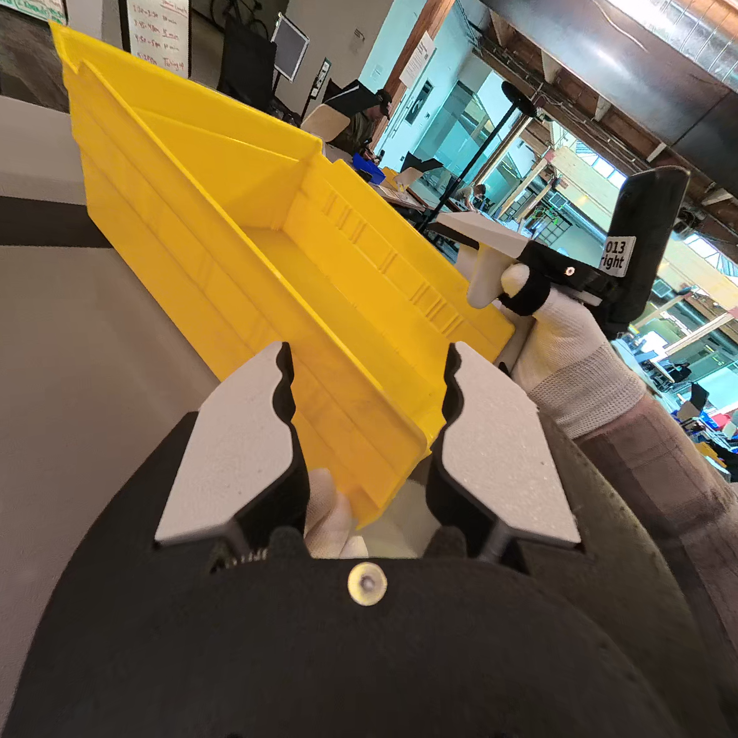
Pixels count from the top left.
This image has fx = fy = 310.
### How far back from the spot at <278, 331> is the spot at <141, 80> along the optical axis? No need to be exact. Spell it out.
Five centimetres

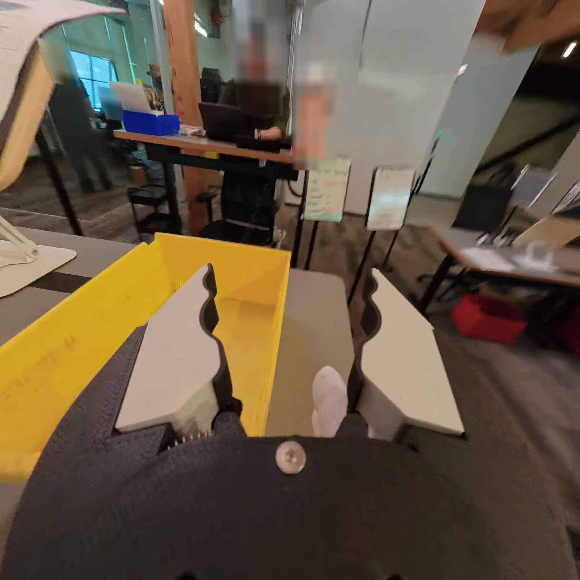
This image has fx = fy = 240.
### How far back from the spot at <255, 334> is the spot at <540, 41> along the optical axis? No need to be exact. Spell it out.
Three hundred seventy-four centimetres

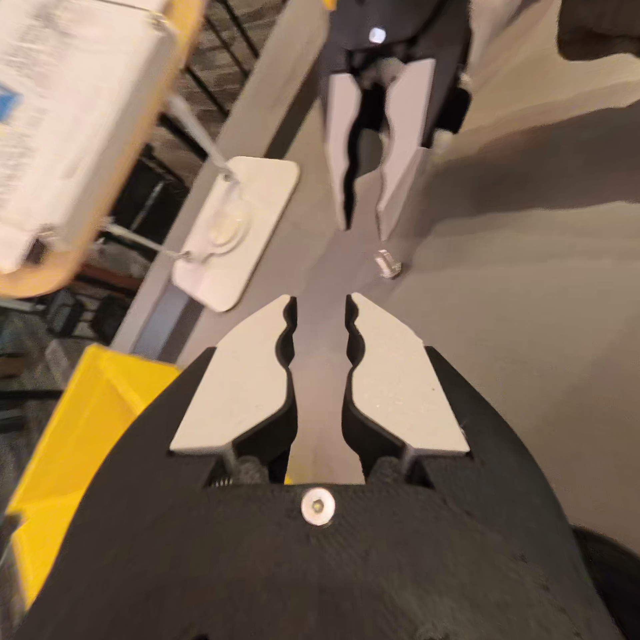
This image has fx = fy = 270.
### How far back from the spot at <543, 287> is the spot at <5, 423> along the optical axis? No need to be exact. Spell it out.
Two hundred eighty-seven centimetres

